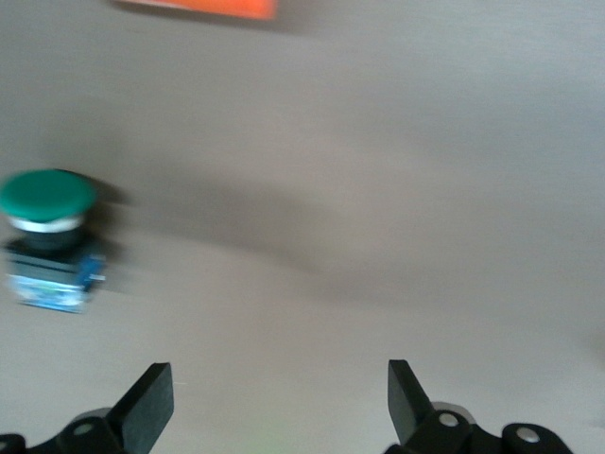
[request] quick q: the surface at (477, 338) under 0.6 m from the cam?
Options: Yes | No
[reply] Yes
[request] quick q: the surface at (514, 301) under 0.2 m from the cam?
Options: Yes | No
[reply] No
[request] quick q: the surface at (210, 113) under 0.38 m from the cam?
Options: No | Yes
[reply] Yes
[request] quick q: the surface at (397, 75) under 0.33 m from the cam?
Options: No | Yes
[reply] Yes
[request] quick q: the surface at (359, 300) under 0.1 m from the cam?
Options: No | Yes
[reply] No
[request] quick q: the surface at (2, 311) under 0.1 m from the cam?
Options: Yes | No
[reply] No
